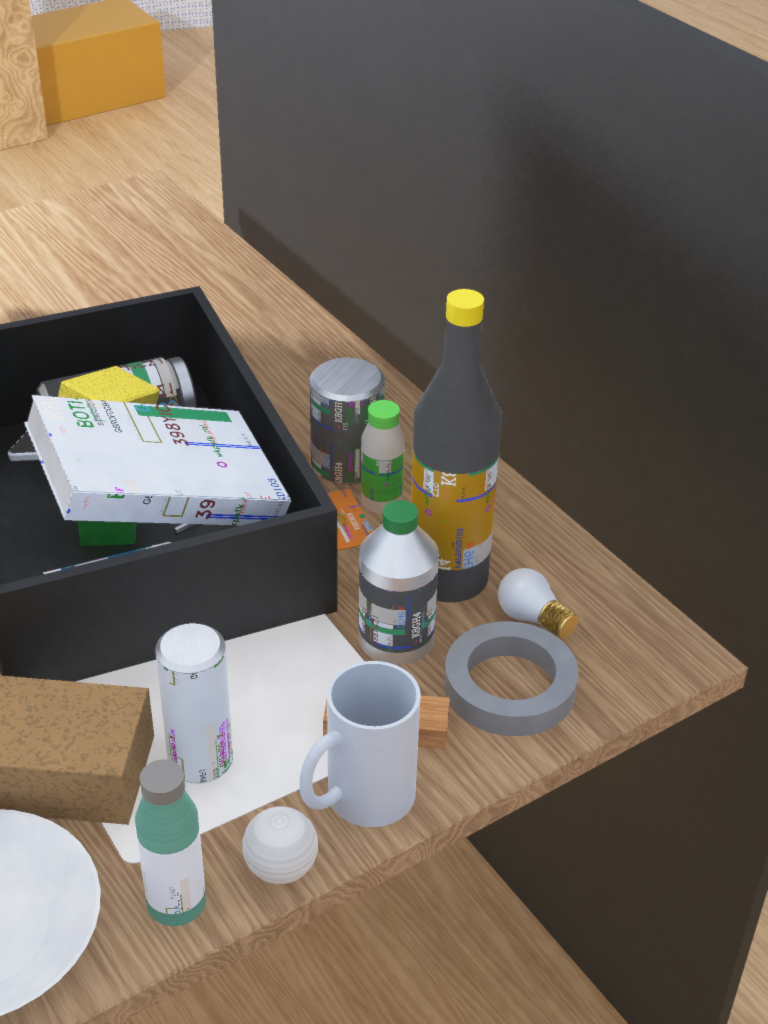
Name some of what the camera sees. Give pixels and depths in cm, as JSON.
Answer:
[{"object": "bulb", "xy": [535, 602], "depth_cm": 130.4}, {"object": "ball", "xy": [280, 845], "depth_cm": 107.6}]

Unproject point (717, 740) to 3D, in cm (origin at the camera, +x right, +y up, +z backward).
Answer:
(35.1, -24.0, -154.6)

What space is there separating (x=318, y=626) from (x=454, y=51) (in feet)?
2.05

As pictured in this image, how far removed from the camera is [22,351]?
1.50 m

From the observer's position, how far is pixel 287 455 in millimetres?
1338

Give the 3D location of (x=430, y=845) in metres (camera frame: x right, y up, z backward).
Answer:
(0.037, -0.262, -1.157)

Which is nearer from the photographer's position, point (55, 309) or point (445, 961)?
point (55, 309)

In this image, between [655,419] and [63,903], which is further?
[655,419]

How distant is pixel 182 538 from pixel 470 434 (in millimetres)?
332

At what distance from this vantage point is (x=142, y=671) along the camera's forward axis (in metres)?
1.28

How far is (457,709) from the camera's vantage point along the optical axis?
1245mm

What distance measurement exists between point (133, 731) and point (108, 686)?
0.06 metres

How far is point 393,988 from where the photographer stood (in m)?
1.97

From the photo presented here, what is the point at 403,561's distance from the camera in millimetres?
1226

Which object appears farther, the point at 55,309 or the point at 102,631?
the point at 55,309

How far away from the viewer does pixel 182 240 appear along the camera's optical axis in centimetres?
186.6

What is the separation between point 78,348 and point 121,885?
62.7 cm

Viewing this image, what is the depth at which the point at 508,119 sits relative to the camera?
148.0 centimetres
